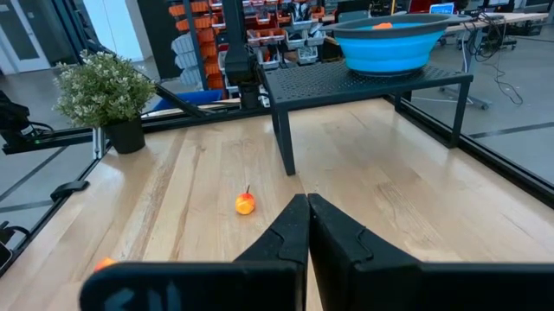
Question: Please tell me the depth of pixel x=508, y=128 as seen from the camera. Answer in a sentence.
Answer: The estimated depth of pixel x=508, y=128 from the camera is 2269 mm.

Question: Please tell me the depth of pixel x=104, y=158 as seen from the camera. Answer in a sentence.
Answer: The estimated depth of pixel x=104, y=158 from the camera is 631 mm.

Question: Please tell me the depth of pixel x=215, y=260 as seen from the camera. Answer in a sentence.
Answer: The estimated depth of pixel x=215, y=260 from the camera is 346 mm.

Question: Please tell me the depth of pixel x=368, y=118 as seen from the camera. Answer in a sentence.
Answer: The estimated depth of pixel x=368, y=118 from the camera is 665 mm.

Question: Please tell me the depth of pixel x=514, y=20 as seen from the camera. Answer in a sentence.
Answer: The estimated depth of pixel x=514, y=20 from the camera is 2283 mm.

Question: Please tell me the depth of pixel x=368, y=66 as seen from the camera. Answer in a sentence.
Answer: The estimated depth of pixel x=368, y=66 from the camera is 471 mm.

